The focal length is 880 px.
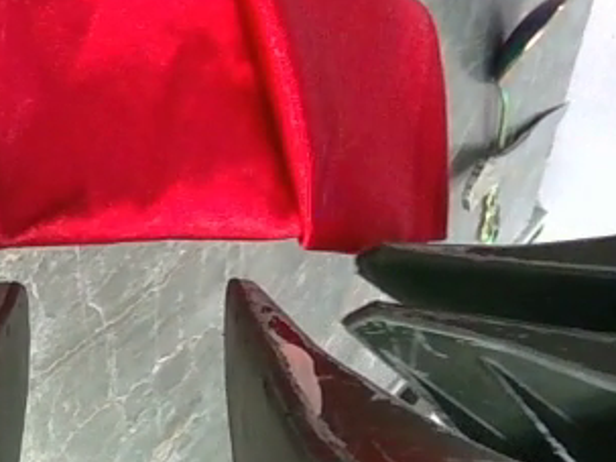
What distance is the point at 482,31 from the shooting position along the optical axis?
1.370 feet

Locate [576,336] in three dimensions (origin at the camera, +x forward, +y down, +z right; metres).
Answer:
(0.245, 0.027, 0.067)

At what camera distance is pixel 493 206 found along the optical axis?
0.557 metres

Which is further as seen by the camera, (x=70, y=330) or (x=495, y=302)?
(x=495, y=302)

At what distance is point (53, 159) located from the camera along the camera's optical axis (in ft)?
0.473

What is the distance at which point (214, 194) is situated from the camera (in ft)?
0.669

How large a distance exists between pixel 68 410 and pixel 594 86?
51.0 centimetres

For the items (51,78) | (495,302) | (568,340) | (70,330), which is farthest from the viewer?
(495,302)

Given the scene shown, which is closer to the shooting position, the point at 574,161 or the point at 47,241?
the point at 47,241

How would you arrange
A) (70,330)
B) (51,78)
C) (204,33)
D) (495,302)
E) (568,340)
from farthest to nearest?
(495,302) → (568,340) → (70,330) → (204,33) → (51,78)

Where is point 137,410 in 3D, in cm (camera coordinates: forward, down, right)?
(26.4, 5.4, -5.2)

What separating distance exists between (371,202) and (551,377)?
0.240 ft

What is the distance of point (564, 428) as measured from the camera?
261 mm

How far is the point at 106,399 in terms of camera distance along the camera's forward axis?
24.7cm

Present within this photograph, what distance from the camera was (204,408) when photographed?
0.308 metres

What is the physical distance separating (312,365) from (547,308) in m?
0.174

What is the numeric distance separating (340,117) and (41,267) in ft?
0.318

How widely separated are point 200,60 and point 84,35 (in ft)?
0.123

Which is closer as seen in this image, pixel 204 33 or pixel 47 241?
pixel 47 241

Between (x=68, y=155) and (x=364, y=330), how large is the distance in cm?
12.7

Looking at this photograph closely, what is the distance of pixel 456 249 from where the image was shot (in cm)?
27.2

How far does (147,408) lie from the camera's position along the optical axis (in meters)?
0.271

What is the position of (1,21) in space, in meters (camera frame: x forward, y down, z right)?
(0.110, -0.028, -0.040)
